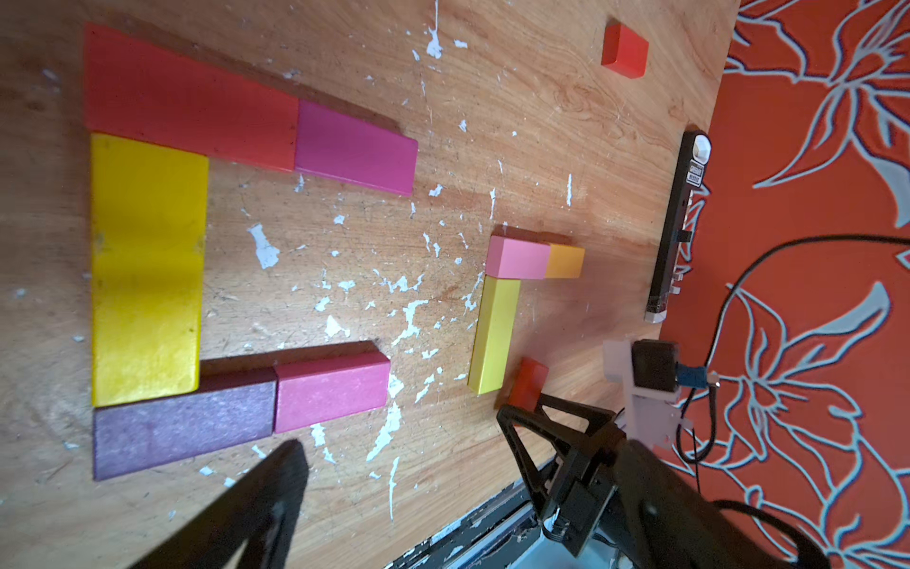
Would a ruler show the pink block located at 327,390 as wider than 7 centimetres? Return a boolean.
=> false
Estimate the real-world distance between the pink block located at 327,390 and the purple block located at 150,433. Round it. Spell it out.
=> seven centimetres
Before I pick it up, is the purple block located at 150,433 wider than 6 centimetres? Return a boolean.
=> false
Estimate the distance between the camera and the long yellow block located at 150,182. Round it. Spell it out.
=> eleven centimetres
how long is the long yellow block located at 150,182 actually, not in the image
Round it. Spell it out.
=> nine centimetres
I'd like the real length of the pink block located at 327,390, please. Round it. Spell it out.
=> six centimetres
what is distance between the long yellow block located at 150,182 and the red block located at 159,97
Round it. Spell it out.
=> three centimetres
